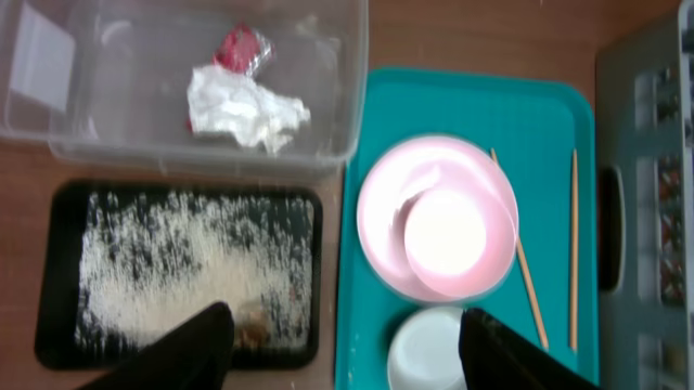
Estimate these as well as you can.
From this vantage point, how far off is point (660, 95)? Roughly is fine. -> Approximately 37 cm.
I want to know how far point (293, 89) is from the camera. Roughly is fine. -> Approximately 41 cm.
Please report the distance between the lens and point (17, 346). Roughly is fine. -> Approximately 36 cm.
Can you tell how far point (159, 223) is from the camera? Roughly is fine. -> Approximately 39 cm.
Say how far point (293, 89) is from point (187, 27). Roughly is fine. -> Approximately 14 cm.
